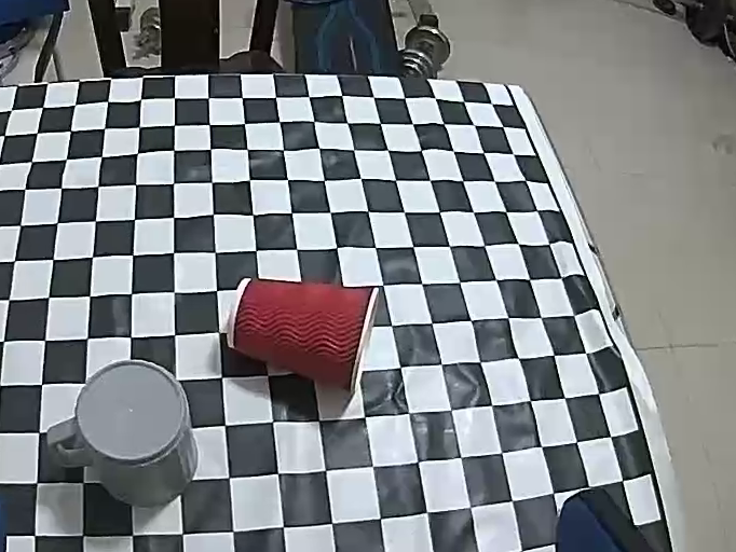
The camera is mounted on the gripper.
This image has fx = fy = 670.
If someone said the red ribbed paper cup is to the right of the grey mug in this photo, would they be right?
Yes

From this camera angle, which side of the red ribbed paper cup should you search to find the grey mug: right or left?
Left

